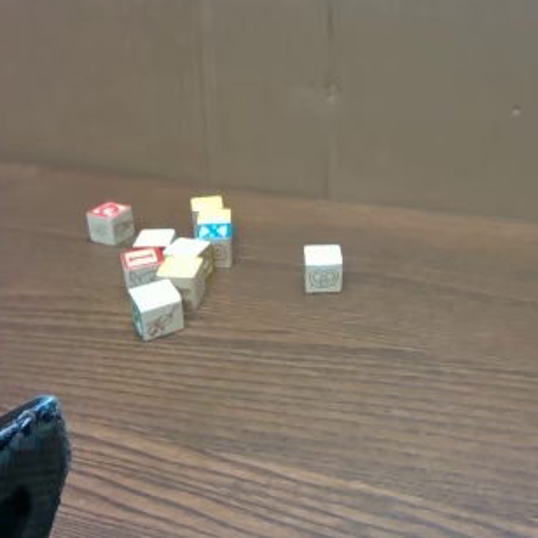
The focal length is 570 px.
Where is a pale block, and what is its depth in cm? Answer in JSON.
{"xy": [107, 217], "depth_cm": 52.8}
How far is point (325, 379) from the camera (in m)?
0.377
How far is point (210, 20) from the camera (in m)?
0.600
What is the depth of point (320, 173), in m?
0.642
